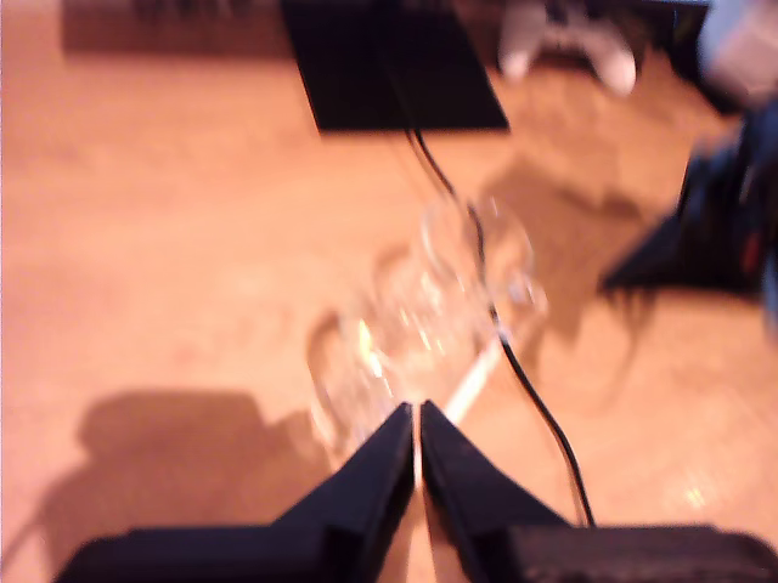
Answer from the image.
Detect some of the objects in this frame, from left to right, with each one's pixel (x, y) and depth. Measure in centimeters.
- black flat panel: [362, 67], 50.3 cm
- white game controller: [530, 27], 55.1 cm

